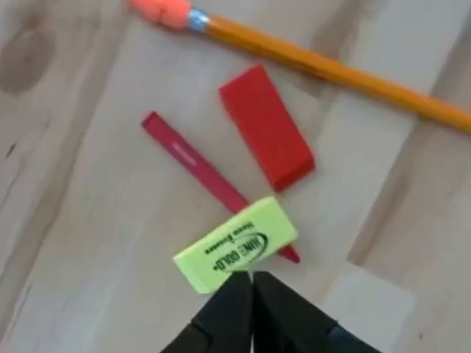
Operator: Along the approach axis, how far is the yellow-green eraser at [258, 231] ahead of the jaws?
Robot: about 2.3 in
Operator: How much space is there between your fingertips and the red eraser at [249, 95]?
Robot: about 3.5 in
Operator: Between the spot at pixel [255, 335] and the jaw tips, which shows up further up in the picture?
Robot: the jaw tips
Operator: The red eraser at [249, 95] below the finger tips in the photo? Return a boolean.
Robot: false
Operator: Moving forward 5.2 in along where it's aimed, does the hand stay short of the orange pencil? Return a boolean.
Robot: false
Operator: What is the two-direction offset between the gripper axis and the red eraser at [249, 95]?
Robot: right 0.1 in, up 1.8 in
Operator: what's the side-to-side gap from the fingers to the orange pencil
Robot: left 1.2 in
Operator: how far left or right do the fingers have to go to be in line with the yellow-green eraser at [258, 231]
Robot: right 0.2 in
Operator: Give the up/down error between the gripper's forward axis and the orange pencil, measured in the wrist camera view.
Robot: up 3.1 in
